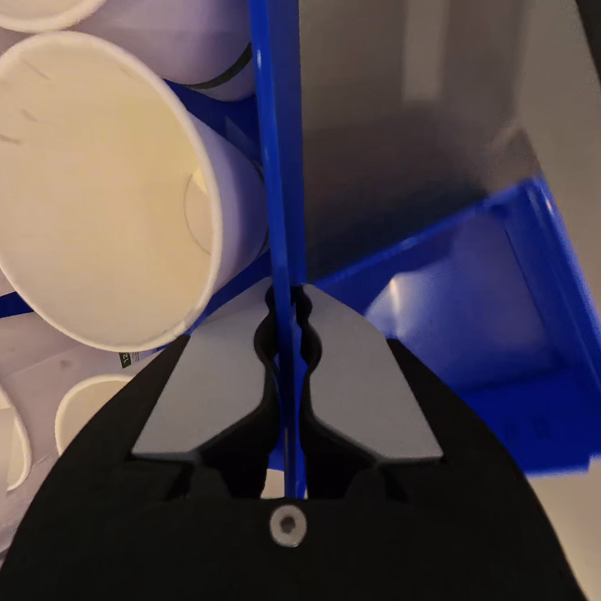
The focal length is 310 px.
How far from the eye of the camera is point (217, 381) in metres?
0.077

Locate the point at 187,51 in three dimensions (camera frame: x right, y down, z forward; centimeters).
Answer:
(-3.9, -8.6, 10.9)

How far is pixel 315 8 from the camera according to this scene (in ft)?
0.904

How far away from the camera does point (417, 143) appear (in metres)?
0.286

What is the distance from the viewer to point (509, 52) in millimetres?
248

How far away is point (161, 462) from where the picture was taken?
0.059m

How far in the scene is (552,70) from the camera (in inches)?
9.59

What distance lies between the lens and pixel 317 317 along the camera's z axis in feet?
0.339

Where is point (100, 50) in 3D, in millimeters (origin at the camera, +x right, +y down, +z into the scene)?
(-49, -61, 76)

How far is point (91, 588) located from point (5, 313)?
212 mm

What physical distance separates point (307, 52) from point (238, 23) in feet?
0.706

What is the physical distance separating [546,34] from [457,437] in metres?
0.316

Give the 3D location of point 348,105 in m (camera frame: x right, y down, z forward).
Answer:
(0.044, -0.178, 0.293)

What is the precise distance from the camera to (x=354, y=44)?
0.906 feet

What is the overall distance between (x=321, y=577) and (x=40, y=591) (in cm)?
3.9

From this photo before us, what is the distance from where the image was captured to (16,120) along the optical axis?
0.307 ft

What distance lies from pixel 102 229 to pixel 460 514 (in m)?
0.151

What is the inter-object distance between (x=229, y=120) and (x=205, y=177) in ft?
0.388
